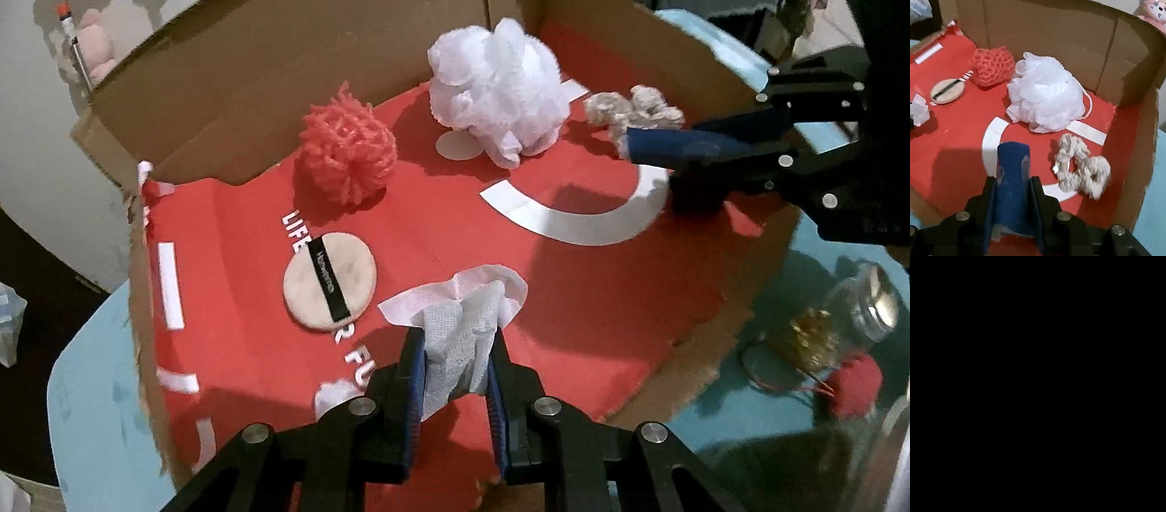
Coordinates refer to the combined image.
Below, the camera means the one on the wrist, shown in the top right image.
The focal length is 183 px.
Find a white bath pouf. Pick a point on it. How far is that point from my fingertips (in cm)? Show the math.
Where the fingertips would meet: at (1013, 186), depth ≈ 12.9 cm
White bath pouf: at (1046, 92), depth ≈ 17.8 cm
Forward = object depth − fingertip depth = 17.8 − 12.9 = 4.9 cm
Right of the fingertips ≈ 3.3 cm
Down from the fingertips ≈ -8.1 cm
Straight-line distance = √(forward² + right² + down²) = √(4.9² + 3.3² + (-8.1)²) = 10.0 cm
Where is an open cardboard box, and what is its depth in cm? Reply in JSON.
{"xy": [1056, 25], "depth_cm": 20.8}
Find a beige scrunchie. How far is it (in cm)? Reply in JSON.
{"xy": [1083, 168], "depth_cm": 16.5}
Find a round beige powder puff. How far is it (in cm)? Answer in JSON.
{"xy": [948, 90], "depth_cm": 25.2}
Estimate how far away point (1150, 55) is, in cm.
15.5
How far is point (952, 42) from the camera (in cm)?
29.9
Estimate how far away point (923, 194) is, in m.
0.165
